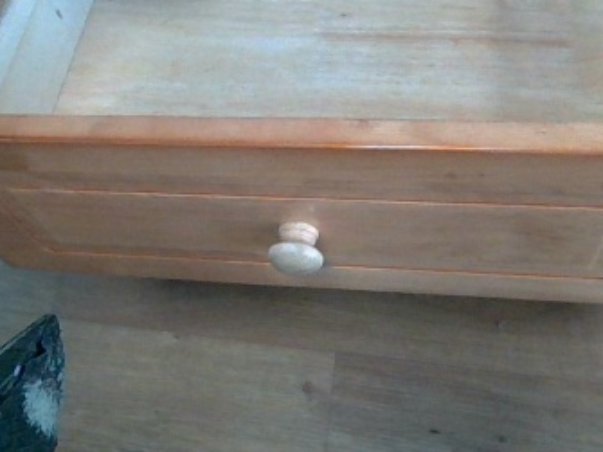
What's the difference between how far pixel 197,415 is and how far the drawer located at 337,137 is from the camera in mm? Digits only.
375
Depth of pixel 364,380 from the viewer in mm? Digits only.
635
I'm trying to figure out if pixel 504,177 or pixel 463,67 is closer to the camera. Which?
pixel 504,177
